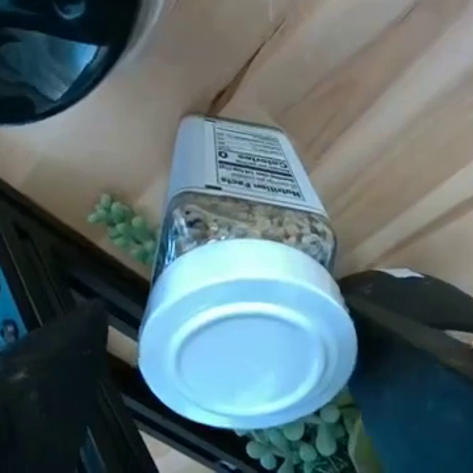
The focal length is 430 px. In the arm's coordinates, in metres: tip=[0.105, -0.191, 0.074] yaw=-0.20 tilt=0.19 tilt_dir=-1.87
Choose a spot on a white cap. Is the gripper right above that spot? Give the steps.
White cap: at (246, 360)
Spot straight below the gripper: (214, 314)
Offset right in the image ≈ 0.006 m
Offset up in the image ≈ 0.006 m (measured parallel to the ground, though from here the point appears below the landing spot)
Image right, in the arm's axes = (cos(yaw), sin(yaw)) = (cos(-0.20), sin(-0.20)) = (0.980, -0.199)
Image up, in the arm's axes = (-sin(yaw), cos(yaw)) = (0.199, 0.980)
Move = offset right * image right + offset up * image up = 0.006 * (0.980, -0.199) + 0.006 * (0.199, 0.980) = (0.007, 0.005) m
New position = tip + move = (0.105, -0.191) + (0.007, 0.005) = (0.112, -0.186) m
Length of the move = sqrt(0.007^2 + 0.005^2) = 0.009 m
Lined up (within 0.02 m)? 0.009 < 0.02, so yes
